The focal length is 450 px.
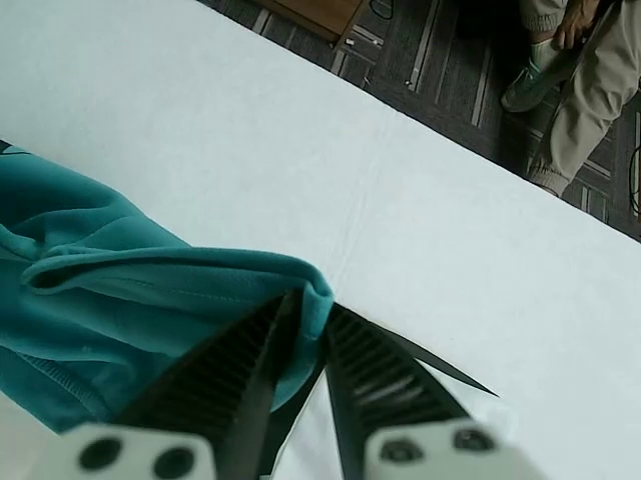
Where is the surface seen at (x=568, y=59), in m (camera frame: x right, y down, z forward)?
(0.677, -0.515, 1.287)

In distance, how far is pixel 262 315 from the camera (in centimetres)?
12.4

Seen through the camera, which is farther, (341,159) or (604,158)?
(604,158)

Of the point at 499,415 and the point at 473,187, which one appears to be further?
the point at 473,187

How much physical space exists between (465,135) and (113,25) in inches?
48.62

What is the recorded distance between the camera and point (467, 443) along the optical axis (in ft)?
0.250

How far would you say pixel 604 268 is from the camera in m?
0.427

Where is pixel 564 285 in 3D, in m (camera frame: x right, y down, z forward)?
(0.208, 0.040, 0.404)

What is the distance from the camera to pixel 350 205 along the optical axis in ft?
1.150

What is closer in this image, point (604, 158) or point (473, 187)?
point (473, 187)

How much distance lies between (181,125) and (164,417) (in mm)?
273

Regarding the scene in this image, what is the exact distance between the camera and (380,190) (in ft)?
1.194

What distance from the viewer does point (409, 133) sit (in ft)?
1.276

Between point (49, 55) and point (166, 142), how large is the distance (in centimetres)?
9.4

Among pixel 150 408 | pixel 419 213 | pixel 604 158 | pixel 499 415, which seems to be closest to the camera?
pixel 150 408

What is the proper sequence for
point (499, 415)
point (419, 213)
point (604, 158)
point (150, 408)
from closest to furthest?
point (150, 408) < point (499, 415) < point (419, 213) < point (604, 158)

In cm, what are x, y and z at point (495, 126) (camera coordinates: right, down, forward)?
(53.1, -36.7, 145.8)

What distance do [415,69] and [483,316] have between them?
1.205m

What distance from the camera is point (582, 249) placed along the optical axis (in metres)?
0.423

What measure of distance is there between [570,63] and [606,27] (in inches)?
6.83

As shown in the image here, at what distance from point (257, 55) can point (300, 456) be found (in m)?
0.290

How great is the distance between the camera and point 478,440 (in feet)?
0.253

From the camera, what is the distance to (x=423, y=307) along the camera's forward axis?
1.144 ft
